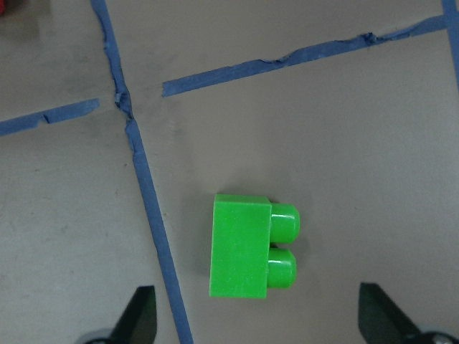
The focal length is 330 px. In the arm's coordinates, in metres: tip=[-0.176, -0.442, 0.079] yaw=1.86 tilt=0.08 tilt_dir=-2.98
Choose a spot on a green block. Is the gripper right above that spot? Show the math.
Green block: pixel (247, 266)
Spot straight below the gripper: (248, 258)
Offset right in the picture ~ -0.002 m
Offset up in the picture ~ -0.006 m
Picture right, in the arm's axes = (cos(yaw), sin(yaw)) = (cos(1.86), sin(1.86)) = (-0.285, 0.958)
Picture up, in the arm's axes = (-sin(yaw), cos(yaw)) = (-0.958, -0.285)
Move = offset right * picture right + offset up * picture up = -0.002 * (-0.285, 0.958) + (-0.006) * (-0.958, -0.285) = (0.006, 0.000) m
Goal = tip + move = (-0.176, -0.442) + (0.006, 0.000) = (-0.170, -0.442) m
Distance to move = sqrt(0.006**2 + 0.000**2) = 0.006 m
Lined up (within 0.02 m)? 0.006 < 0.02, so yes
